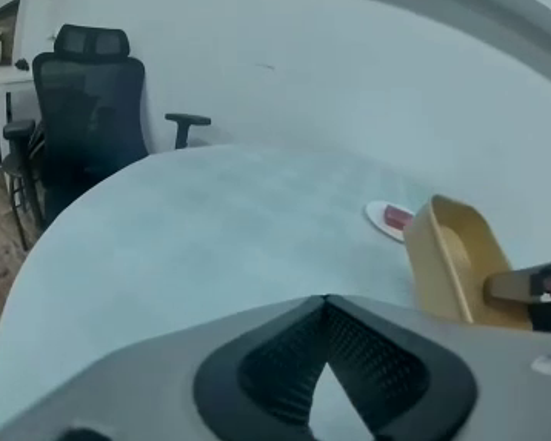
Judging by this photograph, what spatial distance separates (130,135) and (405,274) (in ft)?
3.962

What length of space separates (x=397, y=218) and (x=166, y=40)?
1.206 metres

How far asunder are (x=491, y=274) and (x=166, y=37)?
1353 mm

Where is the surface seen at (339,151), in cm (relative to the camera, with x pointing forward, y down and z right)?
(82.2, -26.0, 23.8)

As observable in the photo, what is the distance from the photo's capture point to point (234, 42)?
0.776 metres

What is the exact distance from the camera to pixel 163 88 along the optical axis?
961mm

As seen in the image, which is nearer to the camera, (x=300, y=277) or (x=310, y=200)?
(x=300, y=277)

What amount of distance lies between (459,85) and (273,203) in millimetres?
801

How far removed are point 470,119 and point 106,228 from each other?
1.034 metres

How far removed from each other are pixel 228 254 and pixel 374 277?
0.188 m

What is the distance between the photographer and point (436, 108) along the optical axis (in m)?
0.638

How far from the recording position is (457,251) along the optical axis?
0.219 metres

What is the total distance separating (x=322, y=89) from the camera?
0.751 m

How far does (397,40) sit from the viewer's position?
58.8 centimetres

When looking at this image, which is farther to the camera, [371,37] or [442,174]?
[442,174]

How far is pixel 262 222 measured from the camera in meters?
0.346

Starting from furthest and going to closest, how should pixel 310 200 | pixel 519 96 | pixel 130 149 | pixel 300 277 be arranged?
pixel 130 149
pixel 519 96
pixel 310 200
pixel 300 277

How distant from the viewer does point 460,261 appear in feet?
0.700

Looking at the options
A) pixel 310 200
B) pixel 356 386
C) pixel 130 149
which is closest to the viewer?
pixel 356 386

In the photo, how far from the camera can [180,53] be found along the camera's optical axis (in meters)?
0.865

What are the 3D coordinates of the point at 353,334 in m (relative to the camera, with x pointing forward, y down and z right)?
(0.087, 0.047, 0.030)

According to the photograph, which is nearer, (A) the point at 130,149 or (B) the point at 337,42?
(B) the point at 337,42

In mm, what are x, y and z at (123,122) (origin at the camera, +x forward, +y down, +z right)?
(953, -433, -723)
